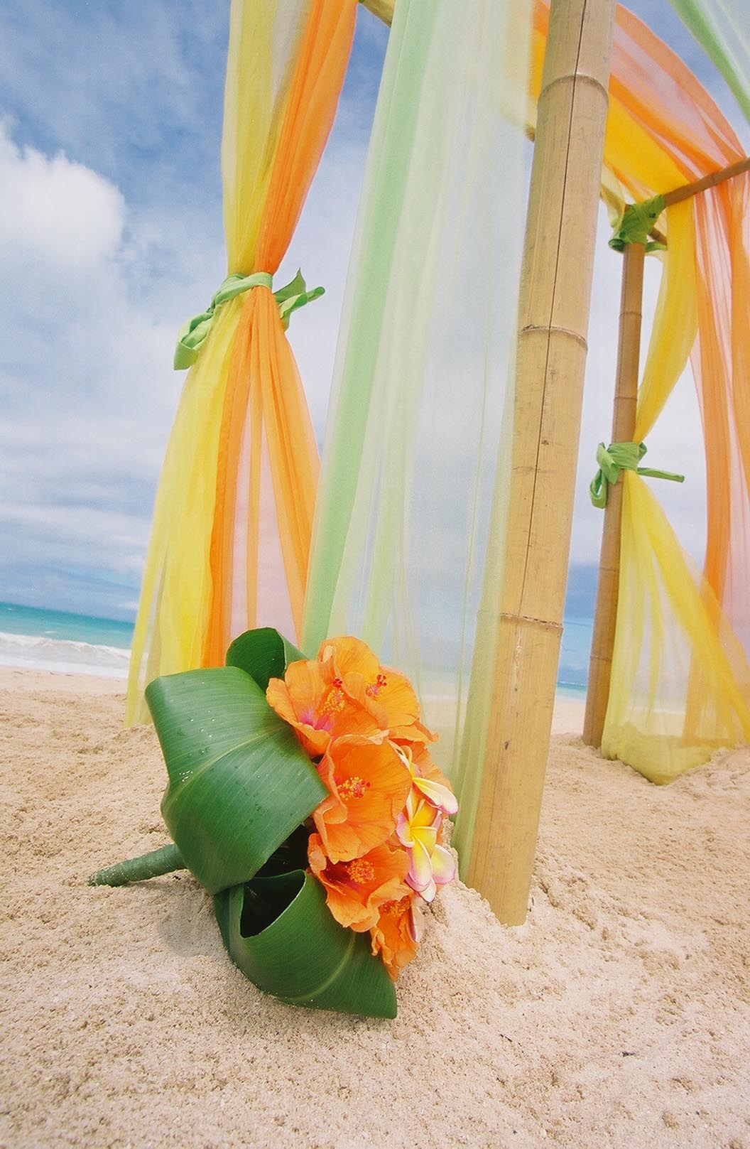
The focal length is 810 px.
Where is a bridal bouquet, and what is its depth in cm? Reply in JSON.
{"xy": [305, 815], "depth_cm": 52.6}
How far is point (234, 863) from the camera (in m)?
0.522
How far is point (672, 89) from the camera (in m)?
1.656
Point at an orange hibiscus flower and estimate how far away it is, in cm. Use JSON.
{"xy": [346, 698], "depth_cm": 59.8}
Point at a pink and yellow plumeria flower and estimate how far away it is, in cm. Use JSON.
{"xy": [424, 847], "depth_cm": 60.8}
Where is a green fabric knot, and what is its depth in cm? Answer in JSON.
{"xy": [229, 292], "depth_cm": 120.1}
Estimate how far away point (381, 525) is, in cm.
84.2
